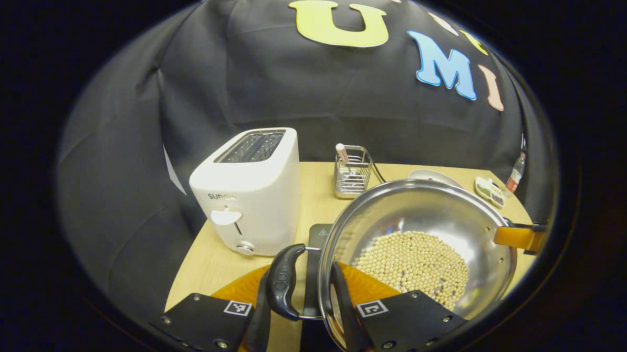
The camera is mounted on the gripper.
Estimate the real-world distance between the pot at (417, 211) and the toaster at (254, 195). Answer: 23.4 cm
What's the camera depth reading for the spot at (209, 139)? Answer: 51.5 cm
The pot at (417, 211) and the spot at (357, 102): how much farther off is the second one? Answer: 27.0 cm
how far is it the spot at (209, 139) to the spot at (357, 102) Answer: 53.4 cm
